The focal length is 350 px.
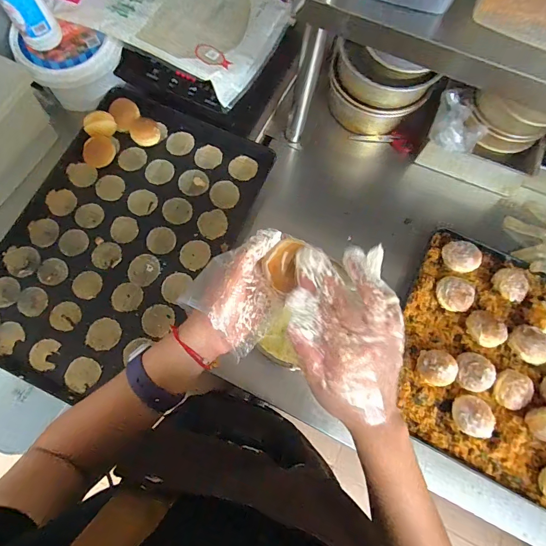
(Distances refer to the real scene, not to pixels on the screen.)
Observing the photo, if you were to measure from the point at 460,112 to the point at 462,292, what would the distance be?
13.79 inches

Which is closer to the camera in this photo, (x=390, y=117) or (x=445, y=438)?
(x=445, y=438)

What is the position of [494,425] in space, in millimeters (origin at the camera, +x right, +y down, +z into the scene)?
(362, 252, 619)

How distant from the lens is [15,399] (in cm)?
88.0

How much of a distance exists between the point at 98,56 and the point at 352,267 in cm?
68.7

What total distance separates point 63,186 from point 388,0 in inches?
25.40

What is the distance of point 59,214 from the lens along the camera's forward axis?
0.676 metres

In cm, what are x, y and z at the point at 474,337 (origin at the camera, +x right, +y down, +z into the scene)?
(35.8, 11.5, 66.8)

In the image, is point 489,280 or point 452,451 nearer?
point 452,451

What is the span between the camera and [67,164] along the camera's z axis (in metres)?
0.702

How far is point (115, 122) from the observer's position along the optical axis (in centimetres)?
71.5

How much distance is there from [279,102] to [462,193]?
0.481m

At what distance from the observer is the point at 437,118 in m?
0.737

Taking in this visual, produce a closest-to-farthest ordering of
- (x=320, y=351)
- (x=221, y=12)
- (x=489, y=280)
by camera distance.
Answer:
1. (x=320, y=351)
2. (x=489, y=280)
3. (x=221, y=12)

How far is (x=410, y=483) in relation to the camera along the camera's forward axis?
343mm

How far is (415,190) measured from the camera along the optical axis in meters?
0.926

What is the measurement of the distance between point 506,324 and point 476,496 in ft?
0.971

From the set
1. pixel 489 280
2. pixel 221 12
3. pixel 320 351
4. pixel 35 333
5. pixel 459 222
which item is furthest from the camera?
pixel 459 222

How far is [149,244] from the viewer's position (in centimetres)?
68.4

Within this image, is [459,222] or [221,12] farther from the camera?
[459,222]

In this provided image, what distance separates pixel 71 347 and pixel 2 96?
0.461 metres

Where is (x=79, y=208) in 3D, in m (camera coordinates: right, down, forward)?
(-0.395, -0.132, 0.688)

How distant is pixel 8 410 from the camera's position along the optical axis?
87.1 cm
